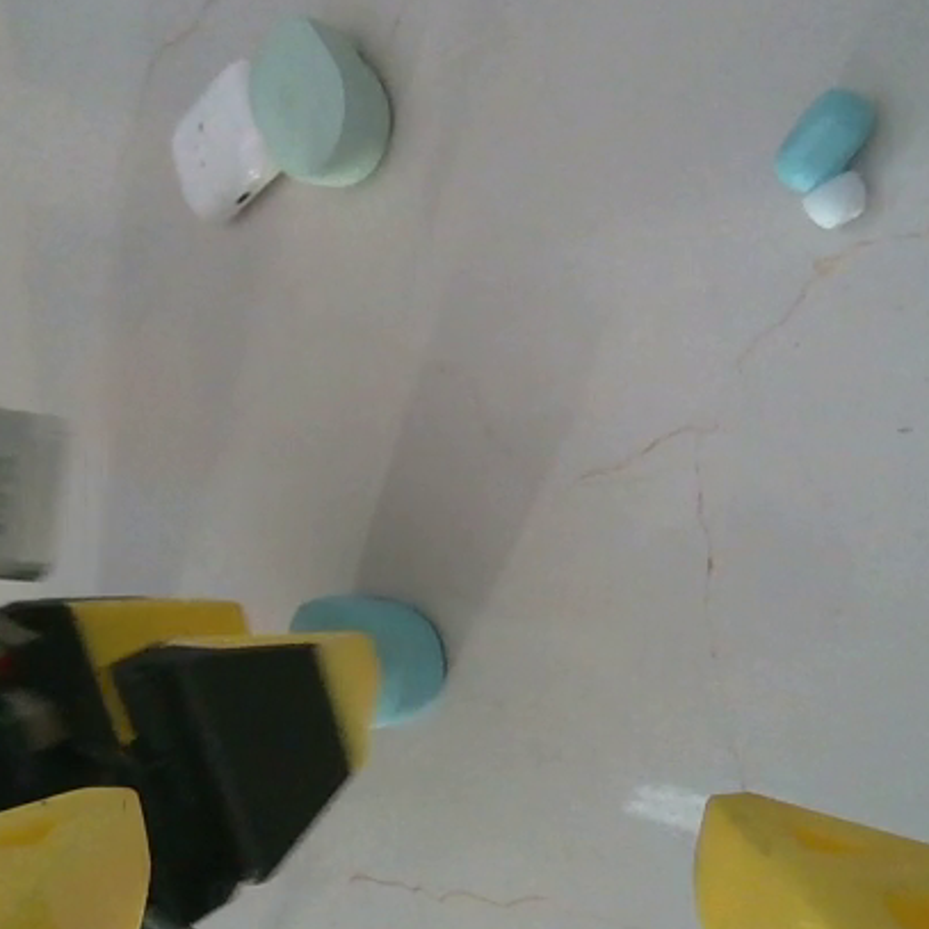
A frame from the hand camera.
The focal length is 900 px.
- In a re-render with exponential distance fog, which would show stronger contrast, the white earbud near (836, 197) or the pale green disc?
- The white earbud.
- To keep a napkin apart from the teal earbud near (825, 135), which side of the photo, right or left, should it be placed on?
- Left.
- If the image were mistakenly rotated 180 degrees, which side of centre would the white earbud near (836, 197) land on, left or right?
- Left.
- Is nudging the teal earbud near (825, 135) to the right in the camera frame the way to close the gap between it and the gripper?
- No.
- If the wrist camera were remounted upside down, on which side of the gripper would the white earbud near (836, 197) show up in its photos, left or right?
- Left.
- If the photo were rotated a quarter turn counterclockwise, would the white case near (213, 147) end up nearer the bottom or top?
- Bottom.
